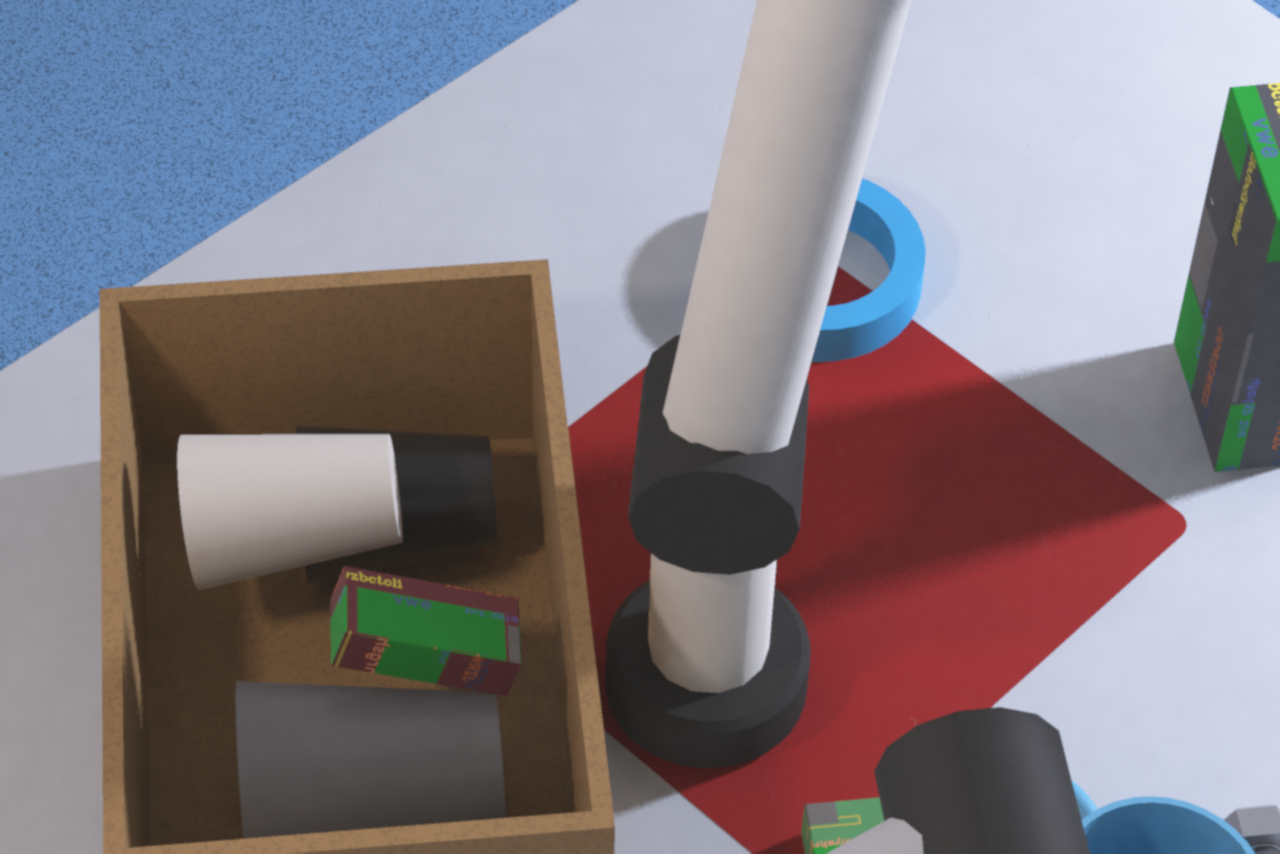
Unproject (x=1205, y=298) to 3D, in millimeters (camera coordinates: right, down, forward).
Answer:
(265, -60, 1579)

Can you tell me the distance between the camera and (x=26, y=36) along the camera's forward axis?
9.198 ft

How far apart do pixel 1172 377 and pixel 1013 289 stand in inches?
3.62

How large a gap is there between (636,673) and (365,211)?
33.4cm

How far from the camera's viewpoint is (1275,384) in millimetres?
1546

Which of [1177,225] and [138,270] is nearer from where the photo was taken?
[1177,225]

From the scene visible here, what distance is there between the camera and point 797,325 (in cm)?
127.9

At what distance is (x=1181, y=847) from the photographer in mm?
1400

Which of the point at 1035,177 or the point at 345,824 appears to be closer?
the point at 345,824

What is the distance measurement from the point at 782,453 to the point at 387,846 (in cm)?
22.1

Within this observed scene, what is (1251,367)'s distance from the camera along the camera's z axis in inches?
60.39

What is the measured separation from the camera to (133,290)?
149.4 cm

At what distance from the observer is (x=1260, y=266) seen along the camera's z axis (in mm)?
1486

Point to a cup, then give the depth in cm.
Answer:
[364,757], 139.0 cm

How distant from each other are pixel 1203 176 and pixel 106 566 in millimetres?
627

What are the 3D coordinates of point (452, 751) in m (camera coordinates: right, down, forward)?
(-0.078, 0.135, 1.397)

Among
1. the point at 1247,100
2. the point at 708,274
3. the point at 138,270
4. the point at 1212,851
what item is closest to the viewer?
the point at 708,274

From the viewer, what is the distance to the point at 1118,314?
1655 millimetres
